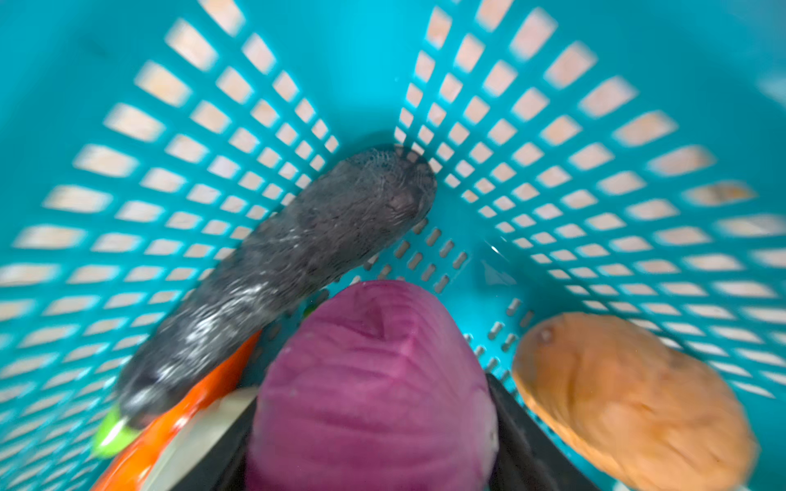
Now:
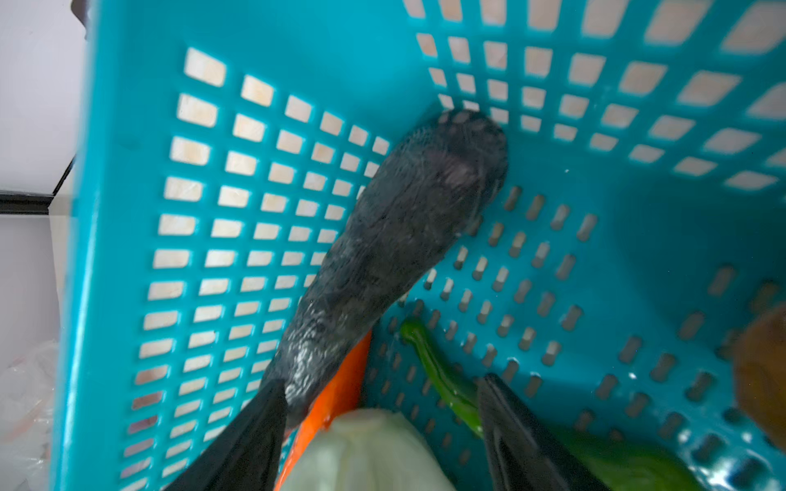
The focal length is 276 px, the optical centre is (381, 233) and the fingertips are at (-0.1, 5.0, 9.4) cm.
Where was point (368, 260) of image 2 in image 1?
[312, 251]
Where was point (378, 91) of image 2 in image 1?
[358, 102]
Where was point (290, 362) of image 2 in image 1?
[187, 340]
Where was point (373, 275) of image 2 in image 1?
[312, 266]
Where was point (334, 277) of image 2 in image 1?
[269, 259]
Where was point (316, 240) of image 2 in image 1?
[245, 214]
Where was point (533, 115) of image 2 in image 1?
[457, 178]
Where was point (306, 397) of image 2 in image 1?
[196, 377]
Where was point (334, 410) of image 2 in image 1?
[212, 391]
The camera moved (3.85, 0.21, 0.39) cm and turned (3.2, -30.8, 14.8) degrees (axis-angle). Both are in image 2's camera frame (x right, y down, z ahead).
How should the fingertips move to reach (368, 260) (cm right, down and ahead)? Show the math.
Same point in image 1: (312, 251)
Lens distortion: small
Corrected for the turn = (312, 251) rotated by (-3.2, 30.8, -14.8) degrees = (472, 265)
Shift in x = 472 − 368 = 104 px
Pixels from centre = 472 − 381 = 91 px
Depth = (focal length × move right − pixels from centre × move ahead) / shift = (276 × 3.85 − 91 × 0.39) / 104 = (1062.6 − 35.49) / 104 = 1027.11 / 104 = 9.9 cm
Right of the camera = (x − centre x) × depth / focal length = (368 − 381) × 9.9 / 276 = -0.5 cm
Down from the camera = (y − centre y) × depth / focal length = (260 − 233) × 9.9 / 276 = 1.0 cm
From the fingertips = (right, down, depth) − fingertips = (-0.5, 1.0, 9.9) − (-0.1, 5.0, 9.4) = (-0.4, -4.0, 0.5) cm
Is that point where the fingertips would close? no
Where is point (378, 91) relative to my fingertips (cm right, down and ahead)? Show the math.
Same point in image 1: (358, 102)
Lens distortion: small
Corrected for the turn = (358, 102) rotated by (-3.2, 30.8, -14.8) degrees = (478, 103)
Shift in x = 478 − 378 = 100 px
Pixels from centre = 478 − 381 = 97 px
Depth = (focal length × move right − pixels from centre × move ahead) / shift = (276 × 3.85 − 97 × 0.39) / 100 = (1062.6 − 37.83) / 100 = 1024.77 / 100 = 10.2 cm
Right of the camera ≈ -0.1 cm
Down from the camera ≈ -4.9 cm
From the fingertips = (right, down, depth) − fingertips = (-0.1, -4.9, 10.2) − (-0.1, 5.0, 9.4) = (0.0, -9.9, 0.8) cm
Is that point where the fingertips would close? no
